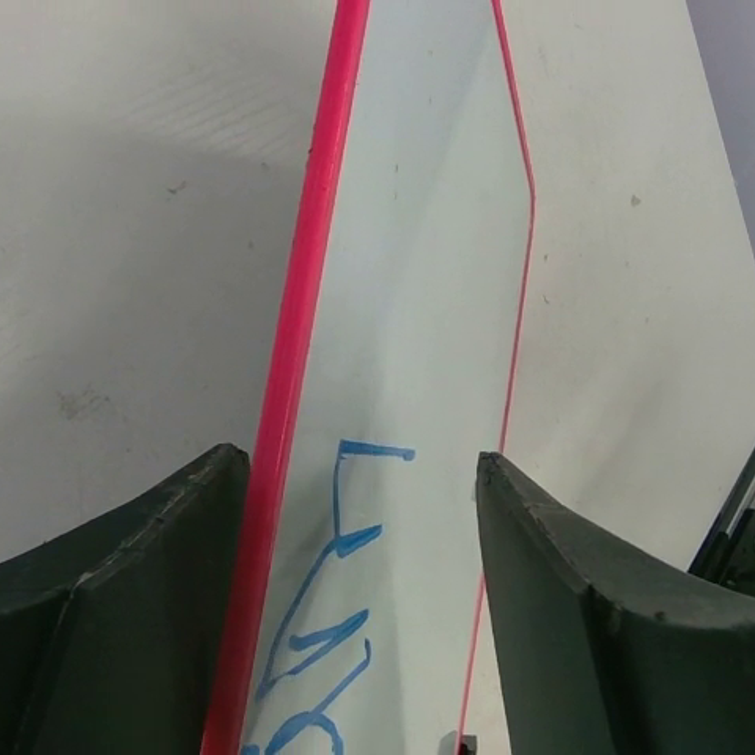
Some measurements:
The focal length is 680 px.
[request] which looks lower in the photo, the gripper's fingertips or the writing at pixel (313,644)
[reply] the writing at pixel (313,644)
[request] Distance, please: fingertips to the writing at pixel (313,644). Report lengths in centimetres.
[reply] 4.1
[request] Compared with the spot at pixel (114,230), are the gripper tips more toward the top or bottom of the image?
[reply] bottom
